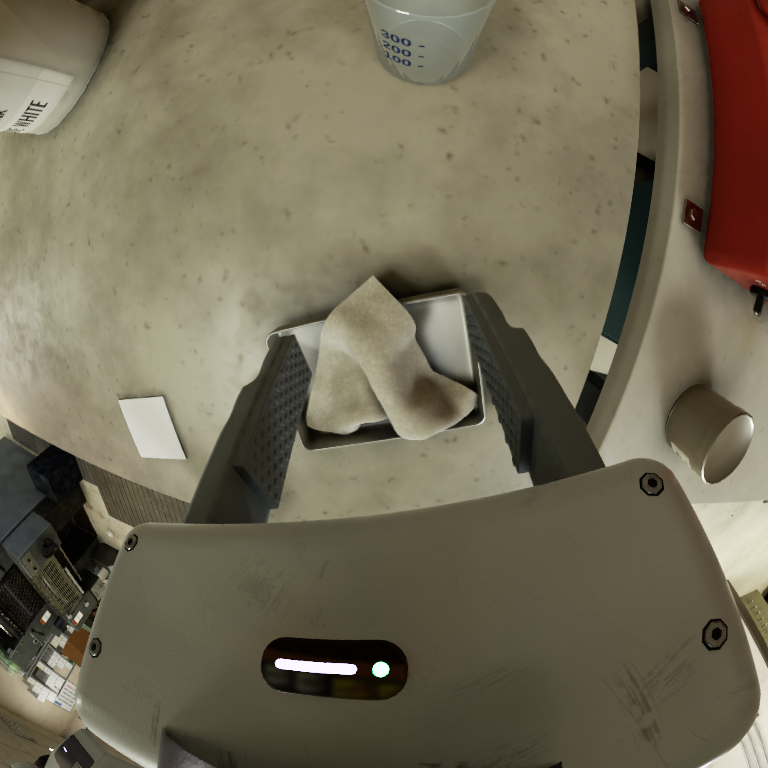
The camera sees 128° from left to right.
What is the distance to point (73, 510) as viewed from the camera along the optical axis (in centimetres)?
152.1

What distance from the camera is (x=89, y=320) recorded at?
0.285 meters

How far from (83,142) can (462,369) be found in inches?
18.76

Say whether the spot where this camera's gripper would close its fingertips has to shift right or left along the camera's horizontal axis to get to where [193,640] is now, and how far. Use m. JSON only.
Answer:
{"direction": "left", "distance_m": 0.028}

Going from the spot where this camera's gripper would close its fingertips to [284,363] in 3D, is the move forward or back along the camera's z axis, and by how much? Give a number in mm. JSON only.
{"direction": "back", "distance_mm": 21}

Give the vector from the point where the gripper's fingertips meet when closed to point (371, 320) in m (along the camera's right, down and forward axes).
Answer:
(-0.008, -0.021, 0.091)

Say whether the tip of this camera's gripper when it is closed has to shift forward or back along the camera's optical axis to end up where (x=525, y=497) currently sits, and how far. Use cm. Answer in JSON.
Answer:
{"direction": "back", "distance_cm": 10.0}

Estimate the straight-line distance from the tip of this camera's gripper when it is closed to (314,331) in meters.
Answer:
0.144

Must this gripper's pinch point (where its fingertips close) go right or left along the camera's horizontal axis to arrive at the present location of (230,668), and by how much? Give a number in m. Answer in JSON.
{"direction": "left", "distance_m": 0.020}

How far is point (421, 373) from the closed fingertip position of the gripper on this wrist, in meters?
0.130

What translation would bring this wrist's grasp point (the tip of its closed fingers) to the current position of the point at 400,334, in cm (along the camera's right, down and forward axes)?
(1.2, -1.2, 9.4)

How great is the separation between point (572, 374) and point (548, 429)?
9.81 inches

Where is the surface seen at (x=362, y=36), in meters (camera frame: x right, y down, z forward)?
(-0.017, -0.281, 0.175)

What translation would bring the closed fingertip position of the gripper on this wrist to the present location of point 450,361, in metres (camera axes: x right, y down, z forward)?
(0.055, 0.005, 0.133)

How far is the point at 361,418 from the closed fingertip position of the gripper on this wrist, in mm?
135

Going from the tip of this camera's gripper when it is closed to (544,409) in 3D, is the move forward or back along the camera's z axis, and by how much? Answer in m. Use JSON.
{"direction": "back", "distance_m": 0.073}

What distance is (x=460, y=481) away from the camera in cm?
32.7

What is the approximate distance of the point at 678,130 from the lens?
0.567 feet

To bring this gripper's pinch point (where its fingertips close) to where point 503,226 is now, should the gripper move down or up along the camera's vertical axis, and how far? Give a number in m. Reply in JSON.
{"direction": "up", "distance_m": 0.098}

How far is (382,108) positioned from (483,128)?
0.258 feet
